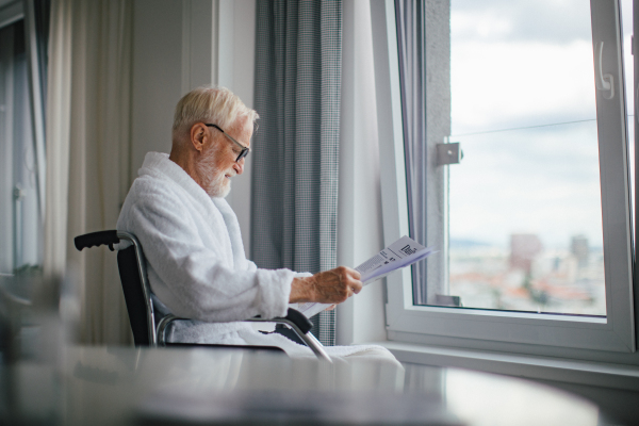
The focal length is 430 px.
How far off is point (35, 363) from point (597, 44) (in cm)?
177

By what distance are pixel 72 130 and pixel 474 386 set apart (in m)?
2.31

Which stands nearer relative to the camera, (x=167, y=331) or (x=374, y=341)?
(x=167, y=331)

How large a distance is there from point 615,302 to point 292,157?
1315 mm

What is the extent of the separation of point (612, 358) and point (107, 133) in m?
2.32

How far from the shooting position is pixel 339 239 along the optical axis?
73.3 inches

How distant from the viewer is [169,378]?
0.20 metres

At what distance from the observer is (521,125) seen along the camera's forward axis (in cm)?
168

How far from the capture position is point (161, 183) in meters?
1.13

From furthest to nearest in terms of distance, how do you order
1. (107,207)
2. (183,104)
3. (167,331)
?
1. (107,207)
2. (183,104)
3. (167,331)

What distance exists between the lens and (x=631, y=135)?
143cm

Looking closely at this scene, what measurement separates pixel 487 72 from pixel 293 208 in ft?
3.19

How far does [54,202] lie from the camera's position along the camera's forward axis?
2020mm

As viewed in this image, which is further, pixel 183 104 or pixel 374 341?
pixel 374 341

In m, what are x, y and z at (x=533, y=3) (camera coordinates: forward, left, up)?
(1.62, -0.80, 0.78)

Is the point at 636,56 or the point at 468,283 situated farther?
the point at 468,283

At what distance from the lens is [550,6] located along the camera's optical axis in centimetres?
158

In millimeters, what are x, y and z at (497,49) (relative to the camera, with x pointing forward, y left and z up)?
(1725, -708, 649)

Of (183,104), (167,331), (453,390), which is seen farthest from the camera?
(183,104)

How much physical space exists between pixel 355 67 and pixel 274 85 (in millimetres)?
401

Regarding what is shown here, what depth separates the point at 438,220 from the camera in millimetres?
1866

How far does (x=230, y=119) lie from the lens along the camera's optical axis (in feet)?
4.37

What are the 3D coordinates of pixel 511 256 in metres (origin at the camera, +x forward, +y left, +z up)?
(1.69, -0.75, -0.17)
